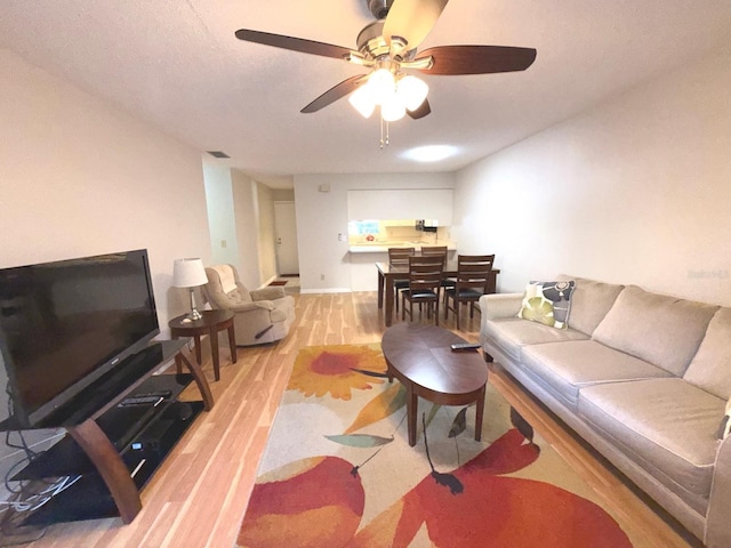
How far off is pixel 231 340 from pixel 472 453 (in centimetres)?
236

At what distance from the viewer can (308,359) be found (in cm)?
304

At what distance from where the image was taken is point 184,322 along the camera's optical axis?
264cm

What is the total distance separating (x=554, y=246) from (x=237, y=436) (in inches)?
135

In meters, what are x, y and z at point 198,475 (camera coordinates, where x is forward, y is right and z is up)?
(1.67, -0.95, -1.14)

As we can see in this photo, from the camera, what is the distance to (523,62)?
4.26 ft

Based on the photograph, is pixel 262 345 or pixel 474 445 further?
pixel 262 345

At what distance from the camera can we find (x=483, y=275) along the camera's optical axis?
380cm

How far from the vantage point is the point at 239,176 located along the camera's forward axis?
5.21 m

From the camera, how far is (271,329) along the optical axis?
10.8ft

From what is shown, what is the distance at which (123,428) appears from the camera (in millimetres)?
1666

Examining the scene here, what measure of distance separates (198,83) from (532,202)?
348 cm

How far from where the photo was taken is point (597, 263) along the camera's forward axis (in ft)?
8.70

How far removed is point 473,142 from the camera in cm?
360

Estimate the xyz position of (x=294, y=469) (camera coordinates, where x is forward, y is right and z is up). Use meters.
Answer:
(1.67, -0.41, -1.12)

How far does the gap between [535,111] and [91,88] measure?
3451 millimetres

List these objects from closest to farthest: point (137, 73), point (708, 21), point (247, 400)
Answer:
point (708, 21) → point (137, 73) → point (247, 400)

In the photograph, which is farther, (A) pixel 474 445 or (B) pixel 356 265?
(B) pixel 356 265

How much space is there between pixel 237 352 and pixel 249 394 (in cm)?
91

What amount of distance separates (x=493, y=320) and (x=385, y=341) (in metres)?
1.20

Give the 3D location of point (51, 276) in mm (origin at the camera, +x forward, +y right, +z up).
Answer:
(1444, -1541, -14)

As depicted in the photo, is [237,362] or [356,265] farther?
[356,265]

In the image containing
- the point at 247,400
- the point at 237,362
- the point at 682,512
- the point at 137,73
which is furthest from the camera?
the point at 237,362
